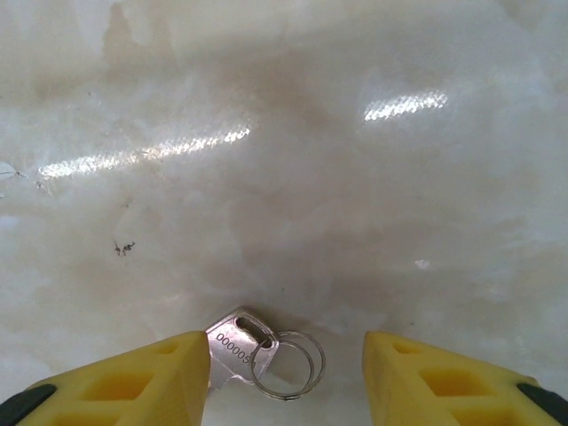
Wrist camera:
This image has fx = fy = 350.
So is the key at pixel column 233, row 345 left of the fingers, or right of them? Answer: left
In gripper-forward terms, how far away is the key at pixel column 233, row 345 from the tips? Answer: approximately 0.6 in
